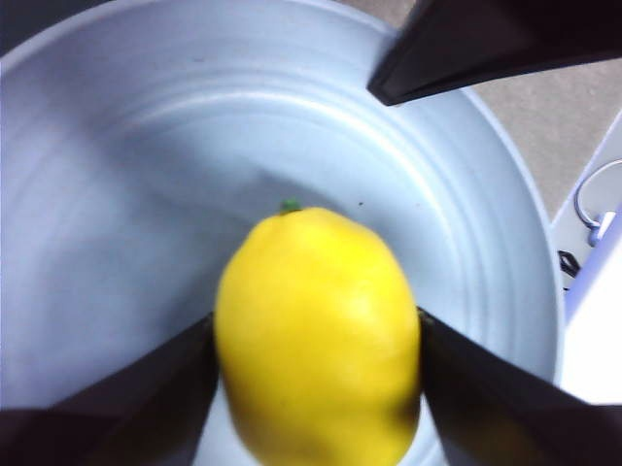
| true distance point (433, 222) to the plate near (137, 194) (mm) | 116 |
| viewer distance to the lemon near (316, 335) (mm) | 101 |
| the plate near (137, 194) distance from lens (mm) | 163 |
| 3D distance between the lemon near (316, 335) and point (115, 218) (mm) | 98 |
